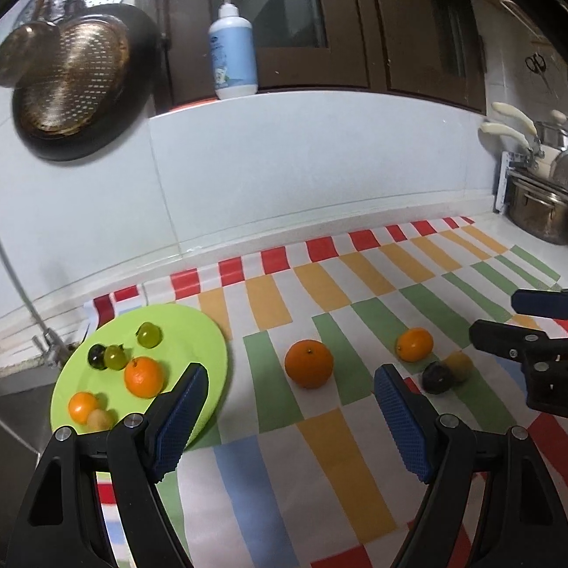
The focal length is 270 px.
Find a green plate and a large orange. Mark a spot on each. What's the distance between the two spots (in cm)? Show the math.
Green plate: pixel (193, 338), depth ≈ 26.7 cm
Large orange: pixel (309, 359), depth ≈ 21.0 cm
Gap across the image ≈ 11.8 cm
Depth gap = 26.7 - 21.0 = 5.7 cm
Distance = sqrt(gap across the image^2 + depth gap^2) = sqrt(11.8^2 + 5.7^2) = 13.1 cm
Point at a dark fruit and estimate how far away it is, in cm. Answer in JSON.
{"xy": [96, 354], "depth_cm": 23.7}
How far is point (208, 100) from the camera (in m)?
0.292
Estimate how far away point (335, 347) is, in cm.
25.6
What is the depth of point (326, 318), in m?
0.290
